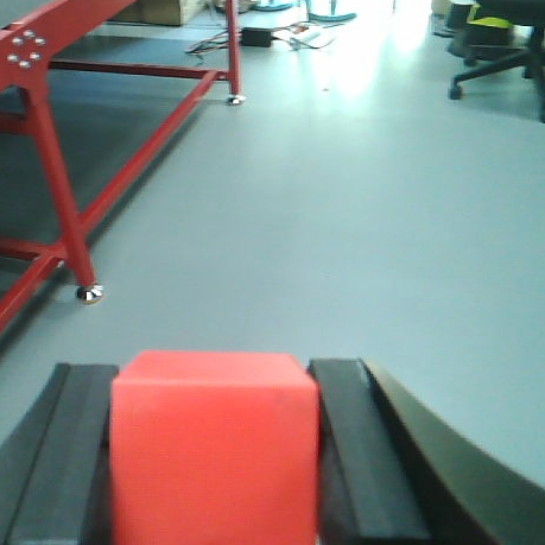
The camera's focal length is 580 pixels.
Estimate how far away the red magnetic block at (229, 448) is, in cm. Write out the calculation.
Physical size ≈ 3.3 cm
Opposite edges: (111, 448), (317, 448)
Size in pixels = 317 - 111 = 206 px
Depth = focal length * physical size / size in pixels = 580 * 3.3 / 206 = 9.3 cm
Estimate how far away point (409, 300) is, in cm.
155.4
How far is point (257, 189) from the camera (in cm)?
205.0
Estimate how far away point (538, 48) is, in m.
2.320
